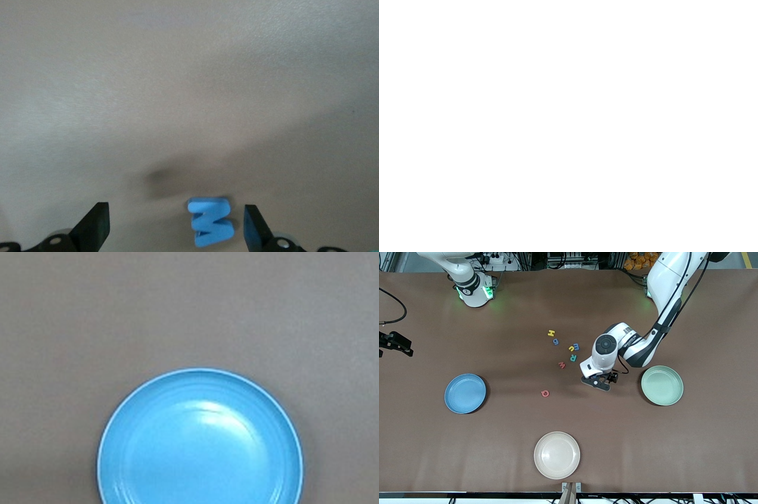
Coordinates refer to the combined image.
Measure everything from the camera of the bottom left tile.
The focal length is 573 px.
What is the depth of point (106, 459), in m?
0.552
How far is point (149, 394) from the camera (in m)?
0.548
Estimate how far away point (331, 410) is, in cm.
56.7
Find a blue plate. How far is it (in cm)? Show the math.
Location: (199, 469)
Opposite edges: (96, 470), (302, 470)
Apparent size = 302 − 96 = 206 px
Actual size ≈ 19.9 cm
Depth = focal length × actual size ÷ apparent size = 573 × 19.9 ÷ 206 = 55.4 cm
